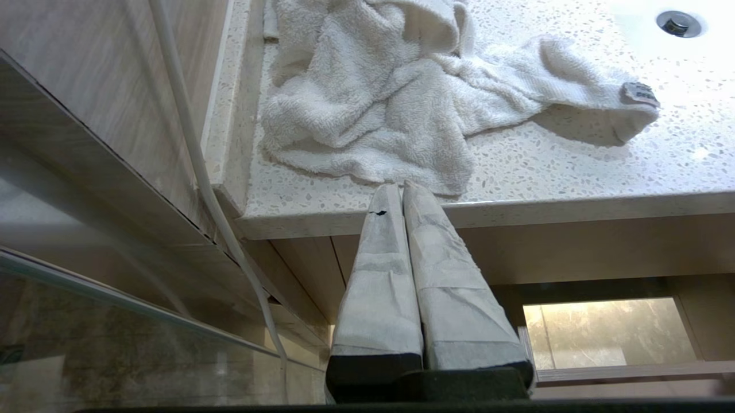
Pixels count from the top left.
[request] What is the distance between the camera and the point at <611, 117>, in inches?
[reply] The depth is 10.0 inches.
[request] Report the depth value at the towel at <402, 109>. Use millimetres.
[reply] Maybe 256 millimetres.
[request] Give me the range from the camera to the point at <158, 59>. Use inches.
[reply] Somewhere near 7.5 inches.
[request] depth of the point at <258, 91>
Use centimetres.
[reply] I'd say 29.3 centimetres.
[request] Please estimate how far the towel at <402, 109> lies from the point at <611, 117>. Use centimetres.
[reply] Approximately 14.6 centimetres.
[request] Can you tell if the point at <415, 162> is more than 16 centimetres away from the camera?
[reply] yes
